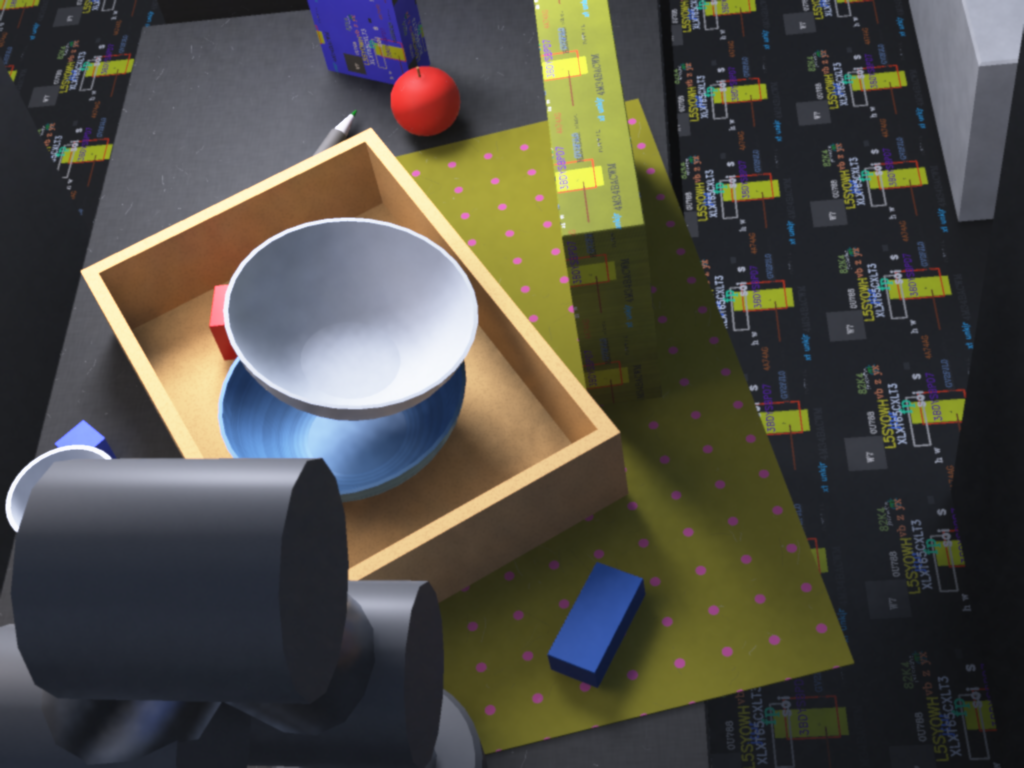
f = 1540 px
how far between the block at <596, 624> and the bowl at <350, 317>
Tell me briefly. Best guess: 12.2 in.
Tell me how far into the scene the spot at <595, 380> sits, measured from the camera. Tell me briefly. I'd estimate 44.5 in.
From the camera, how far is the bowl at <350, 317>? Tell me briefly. Estimated at 45.8 in.
